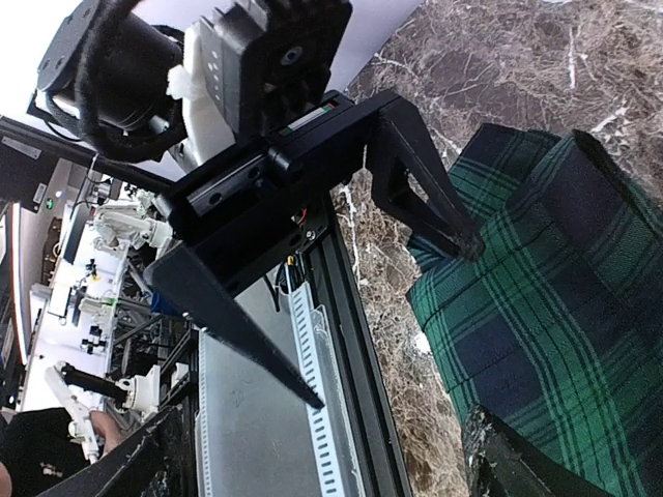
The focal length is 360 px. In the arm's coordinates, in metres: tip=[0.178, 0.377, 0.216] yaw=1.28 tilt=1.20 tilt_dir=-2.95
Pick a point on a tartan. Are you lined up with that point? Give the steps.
Tartan: pixel (542, 330)
Spot straight below the gripper: (512, 415)
Gap right in the image ≈ 0.028 m
Gap up in the image ≈ 0.046 m
Image right, in the arm's axes = (cos(yaw), sin(yaw)) = (cos(1.28), sin(1.28)) = (0.287, 0.958)
Image up, in the arm's axes = (-sin(yaw), cos(yaw)) = (-0.958, 0.287)
Move = gap right * image right + gap up * image up = 0.028 * (0.287, 0.958) + 0.046 * (-0.958, 0.287) = (-0.036, 0.040) m
Goal = tip + move = (0.178, 0.377) + (-0.036, 0.040) = (0.142, 0.417) m
Distance to move = sqrt((-0.036)^2 + 0.040^2) = 0.054 m
Lined up (within 0.02 m)? 0.054 >= 0.02, so no
